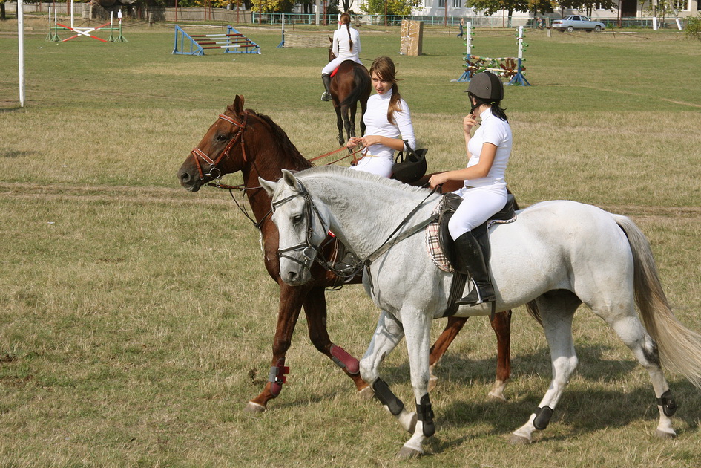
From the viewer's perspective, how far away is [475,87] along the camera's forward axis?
5695 mm

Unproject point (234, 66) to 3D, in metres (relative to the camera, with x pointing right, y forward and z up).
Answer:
(-6.20, 40.94, 8.90)

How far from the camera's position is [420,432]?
564cm

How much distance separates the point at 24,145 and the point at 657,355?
51.4 ft

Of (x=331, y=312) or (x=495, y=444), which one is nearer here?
(x=495, y=444)

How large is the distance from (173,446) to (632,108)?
911 inches

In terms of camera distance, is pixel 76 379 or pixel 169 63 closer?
pixel 76 379

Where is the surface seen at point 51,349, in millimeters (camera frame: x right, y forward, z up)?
(-2891, 7441, -1116)

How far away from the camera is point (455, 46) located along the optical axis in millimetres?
61844

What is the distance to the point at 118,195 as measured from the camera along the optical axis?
14.0 meters

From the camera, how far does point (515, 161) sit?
16.9 m

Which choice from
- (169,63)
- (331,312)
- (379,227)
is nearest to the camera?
(379,227)

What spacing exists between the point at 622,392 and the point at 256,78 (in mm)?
30239

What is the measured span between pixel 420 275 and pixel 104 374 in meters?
3.25

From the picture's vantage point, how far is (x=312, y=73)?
125 ft

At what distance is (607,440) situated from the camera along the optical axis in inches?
233

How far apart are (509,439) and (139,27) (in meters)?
79.0

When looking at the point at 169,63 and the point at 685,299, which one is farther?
the point at 169,63

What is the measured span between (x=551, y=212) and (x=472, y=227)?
2.37 feet

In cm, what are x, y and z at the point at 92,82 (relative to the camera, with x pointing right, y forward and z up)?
(-1052, 3134, 618)

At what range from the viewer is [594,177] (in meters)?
15.5

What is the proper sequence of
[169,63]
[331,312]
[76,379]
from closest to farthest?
[76,379]
[331,312]
[169,63]

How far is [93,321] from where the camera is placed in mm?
8227
